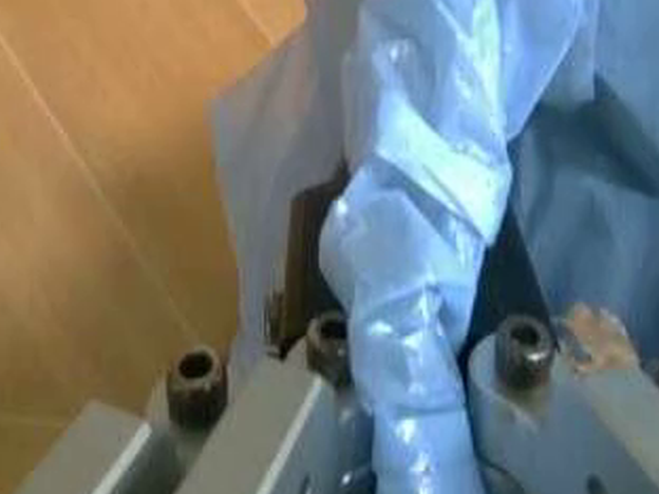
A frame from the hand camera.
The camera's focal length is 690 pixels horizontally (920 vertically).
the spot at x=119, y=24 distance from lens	45.3 cm
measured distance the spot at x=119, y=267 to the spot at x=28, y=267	5.1 cm
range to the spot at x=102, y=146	42.5 cm
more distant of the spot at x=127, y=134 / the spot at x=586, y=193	the spot at x=127, y=134
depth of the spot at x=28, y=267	39.7 cm
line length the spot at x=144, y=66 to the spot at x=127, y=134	4.0 cm
